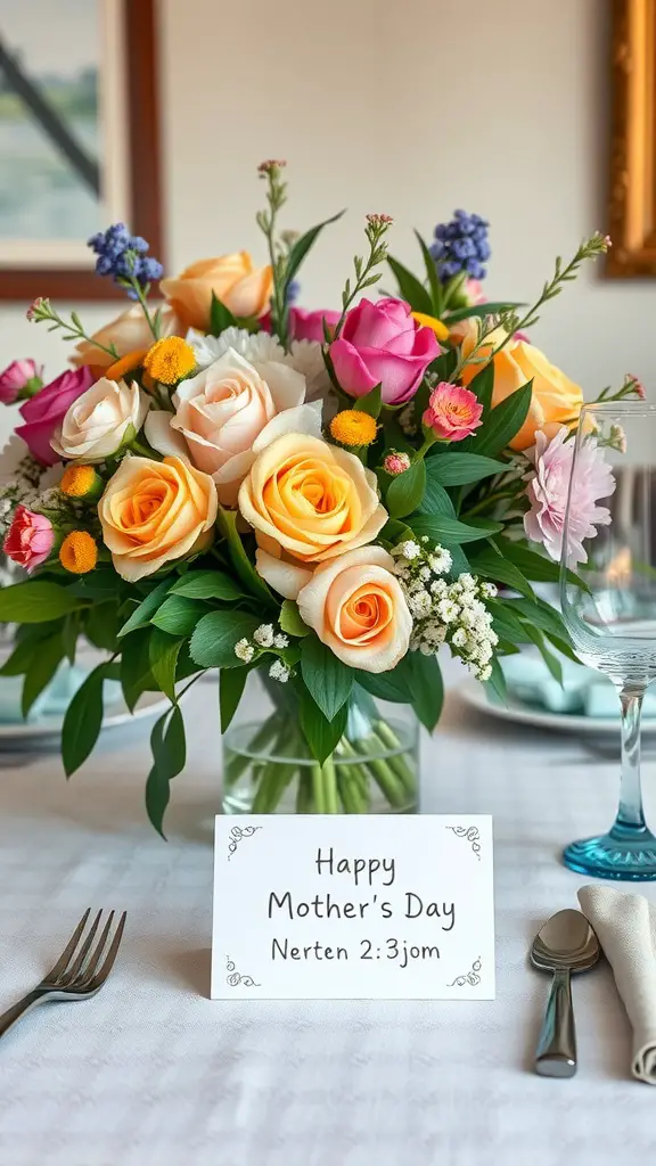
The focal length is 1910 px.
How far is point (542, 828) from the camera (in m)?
1.054
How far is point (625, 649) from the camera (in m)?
0.941
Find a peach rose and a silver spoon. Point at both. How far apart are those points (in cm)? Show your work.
Peach rose: at (230, 417), depth: about 90.8 cm
Silver spoon: at (562, 961), depth: about 86.5 cm
Offset across the image: about 29.3 cm
Depth offset = 90.8 - 86.5 = 4.3 cm
Straight-line distance = sqrt(offset across the image^2 + depth offset^2) = sqrt(29.3^2 + 4.3^2) = 29.6 cm
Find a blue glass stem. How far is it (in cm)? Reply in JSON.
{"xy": [630, 766], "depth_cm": 97.1}
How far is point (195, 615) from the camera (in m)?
0.929
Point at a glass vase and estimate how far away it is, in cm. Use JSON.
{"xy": [295, 771], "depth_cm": 101.2}
